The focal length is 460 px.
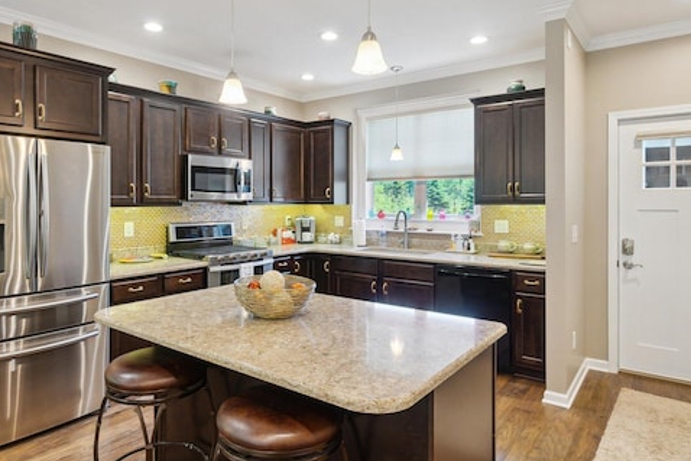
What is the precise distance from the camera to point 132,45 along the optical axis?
396cm

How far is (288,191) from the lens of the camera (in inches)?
211

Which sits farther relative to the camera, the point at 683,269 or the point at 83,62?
the point at 683,269

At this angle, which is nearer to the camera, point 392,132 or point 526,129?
point 526,129

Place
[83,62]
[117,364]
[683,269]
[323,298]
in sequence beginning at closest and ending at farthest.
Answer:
[117,364] < [323,298] < [83,62] < [683,269]

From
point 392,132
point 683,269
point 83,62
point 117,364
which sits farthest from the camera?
point 392,132

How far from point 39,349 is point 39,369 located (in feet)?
0.45

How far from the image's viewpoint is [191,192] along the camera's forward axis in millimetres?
4184

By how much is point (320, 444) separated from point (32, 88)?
9.04ft

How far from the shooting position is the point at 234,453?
57.8 inches

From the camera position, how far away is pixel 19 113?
2.68 metres

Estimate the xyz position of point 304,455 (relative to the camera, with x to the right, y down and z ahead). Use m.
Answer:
(-0.13, 0.70, 1.44)

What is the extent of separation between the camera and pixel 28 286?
2.68m

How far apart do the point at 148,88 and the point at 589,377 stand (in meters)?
4.65

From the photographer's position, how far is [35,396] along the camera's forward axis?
2757 mm

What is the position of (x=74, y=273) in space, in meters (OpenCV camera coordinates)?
(-1.77, 0.28, 2.89)

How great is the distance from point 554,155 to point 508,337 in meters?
1.58

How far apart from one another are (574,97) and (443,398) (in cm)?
299

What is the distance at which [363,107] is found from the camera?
217 inches

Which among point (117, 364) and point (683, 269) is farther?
point (683, 269)

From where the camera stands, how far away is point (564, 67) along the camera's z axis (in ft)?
10.8

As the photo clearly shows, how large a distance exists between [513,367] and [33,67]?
420cm

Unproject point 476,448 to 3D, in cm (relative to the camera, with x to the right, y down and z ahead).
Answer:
(52, 87, 188)
